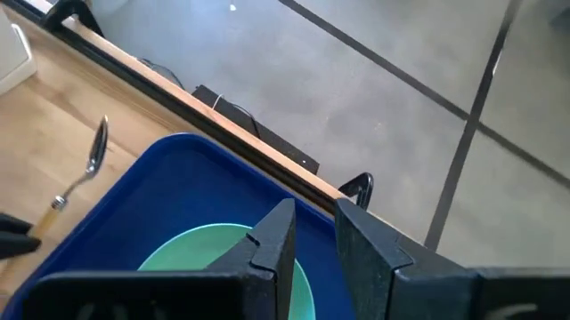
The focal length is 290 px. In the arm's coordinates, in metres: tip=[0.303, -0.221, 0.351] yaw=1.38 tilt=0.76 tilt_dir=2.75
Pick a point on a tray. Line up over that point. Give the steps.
Tray: pixel (189, 187)
Going straight down, the gripper lands at: (253, 259)
Offset right in the picture ≈ -0.106 m
Offset up in the picture ≈ 0.106 m
Picture right, in the arm's axes = (cos(yaw), sin(yaw)) = (cos(1.38), sin(1.38)) = (0.190, 0.982)
Picture up, in the arm's axes = (-sin(yaw), cos(yaw)) = (-0.982, 0.190)
Move = offset right · picture right + offset up · picture up = -0.106 · (0.190, 0.982) + 0.106 · (-0.982, 0.190) = (-0.124, -0.084) m
Target = tip + move = (0.303, -0.221) + (-0.124, -0.084) = (0.179, -0.305) m
Length of the move = √((-0.124)² + (-0.084)²) = 0.150 m
Lined up before the move (within 0.02 m)? 0.150 ≥ 0.02, so no
